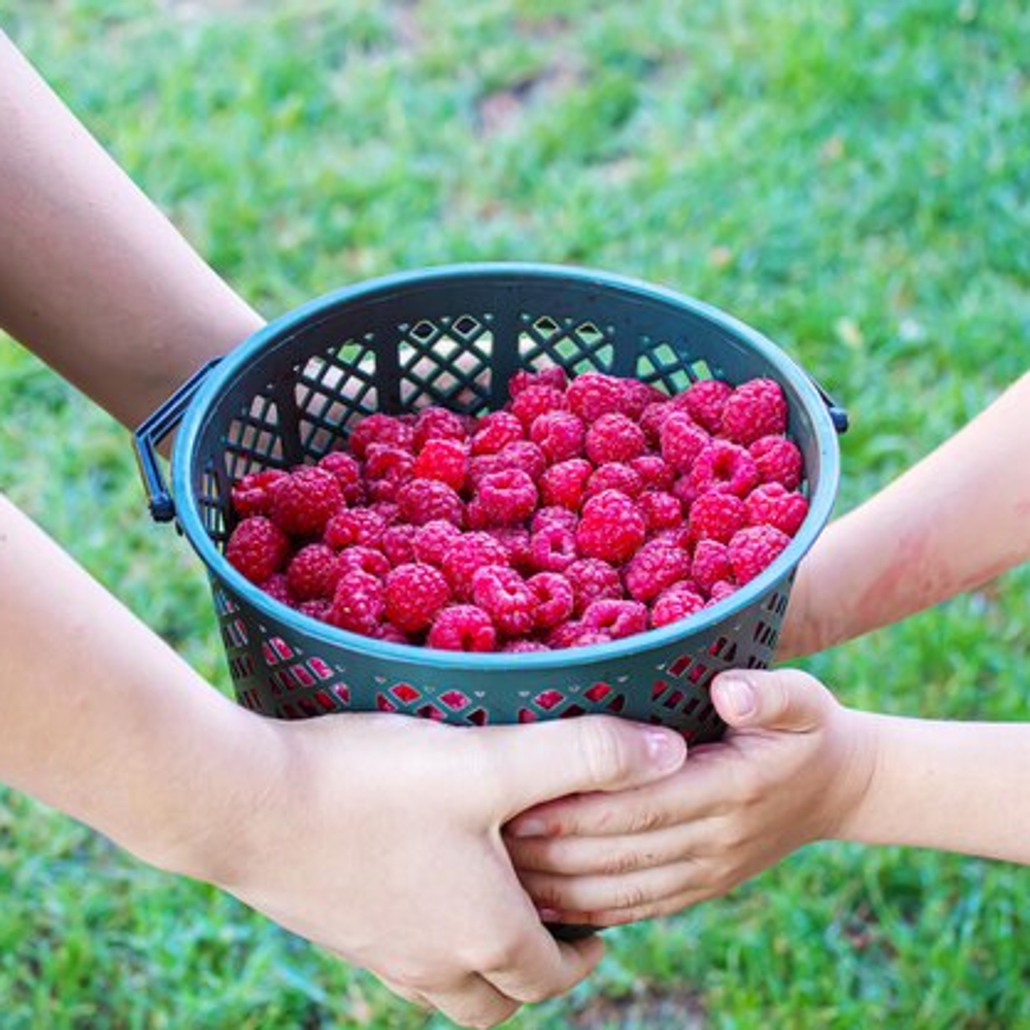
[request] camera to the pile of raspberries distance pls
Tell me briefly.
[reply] Looks like 92.9 centimetres.
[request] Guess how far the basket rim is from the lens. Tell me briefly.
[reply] Around 80.1 centimetres.
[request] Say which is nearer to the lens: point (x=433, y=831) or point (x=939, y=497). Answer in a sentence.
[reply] Point (x=433, y=831) is nearer the lens.
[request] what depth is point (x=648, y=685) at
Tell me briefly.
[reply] 82.9 centimetres from the camera.
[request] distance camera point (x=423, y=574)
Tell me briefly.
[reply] 87.3 centimetres.
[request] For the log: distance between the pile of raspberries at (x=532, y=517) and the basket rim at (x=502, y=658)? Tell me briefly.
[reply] About 13.5 centimetres.
